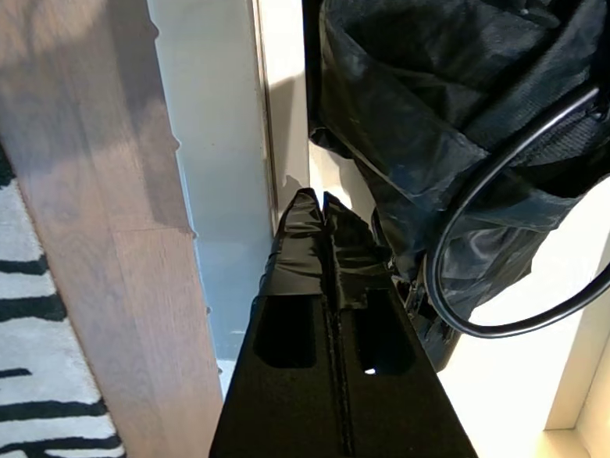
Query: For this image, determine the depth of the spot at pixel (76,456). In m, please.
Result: about 0.854m
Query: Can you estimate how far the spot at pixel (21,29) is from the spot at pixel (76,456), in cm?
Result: about 72.6cm
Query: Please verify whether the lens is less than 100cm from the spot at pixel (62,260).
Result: yep
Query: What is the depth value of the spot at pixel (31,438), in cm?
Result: about 81.3cm
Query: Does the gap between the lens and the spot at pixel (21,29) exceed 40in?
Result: nope
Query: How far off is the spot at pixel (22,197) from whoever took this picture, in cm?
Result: about 55.8cm
